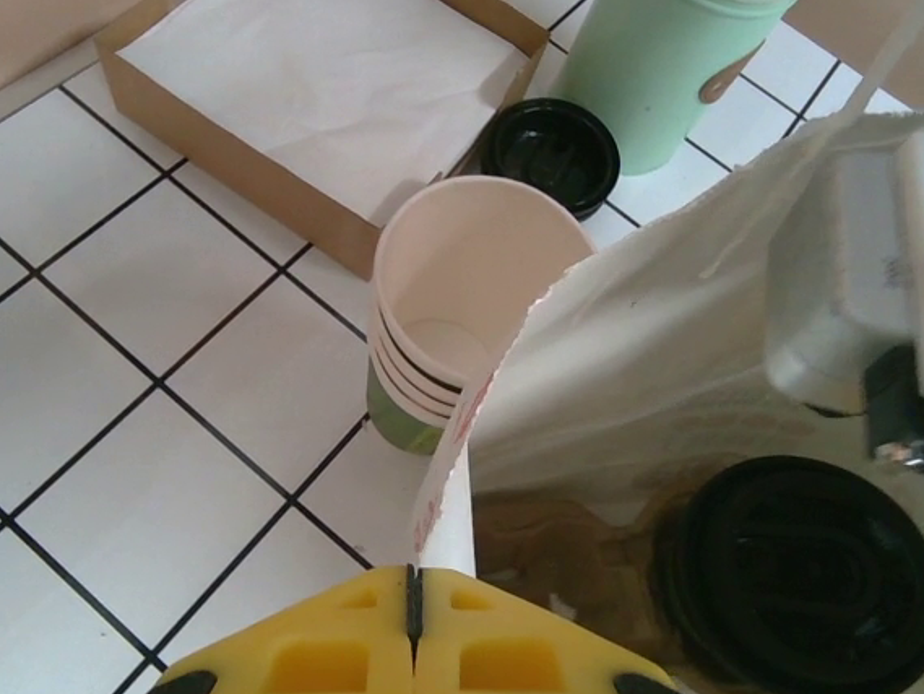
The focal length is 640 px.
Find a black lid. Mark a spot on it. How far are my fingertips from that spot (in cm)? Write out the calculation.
Where the fingertips would meet: pixel (415, 601), depth ~ 9.4 cm
Black lid: pixel (544, 143), depth ~ 44.1 cm
Ahead = object depth - fingertip depth = 44.1 - 9.4 = 34.7 cm
Right of the fingertips ~ 9.4 cm
Down from the fingertips ~ -18.8 cm
Straight-line distance = sqrt(ahead**2 + right**2 + down**2) = sqrt(34.7**2 + 9.4**2 + (-18.8)**2) = 40.6 cm
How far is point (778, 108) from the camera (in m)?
0.53
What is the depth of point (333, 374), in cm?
37.7
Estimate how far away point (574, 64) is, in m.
0.43
